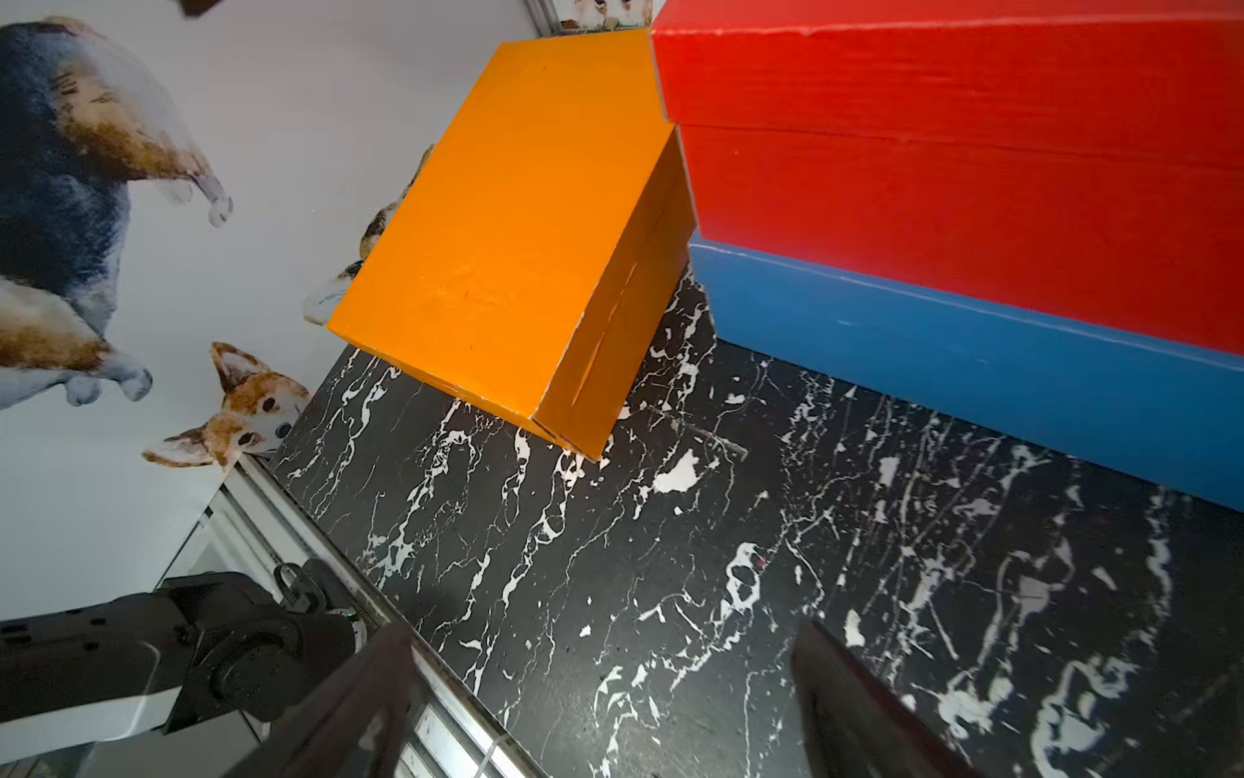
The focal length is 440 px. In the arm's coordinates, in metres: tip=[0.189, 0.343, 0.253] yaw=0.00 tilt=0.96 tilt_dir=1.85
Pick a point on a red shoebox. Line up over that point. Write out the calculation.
Red shoebox: pixel (1004, 152)
Going straight down, the gripper lands at: (738, 626)
Offset right in the image ~ 0.130 m
Offset up in the image ~ 0.141 m
Image right, in the arm's axes = (cos(yaw), sin(yaw)) = (cos(0.00), sin(0.00)) = (1.000, 0.000)
Image up, in the arm's axes = (-sin(yaw), cos(yaw)) = (0.000, 1.000)
Move = offset right * image right + offset up * image up = 0.130 * (1.000, 0.000) + 0.141 * (0.000, 1.000) = (0.130, 0.141) m
Target = tip + move = (0.189, 0.343) + (0.130, 0.141) = (0.319, 0.484) m
Length of the move = sqrt(0.130**2 + 0.141**2) = 0.192 m
Lined up to begin with (within 0.02 m)? 0.192 >= 0.02, so no
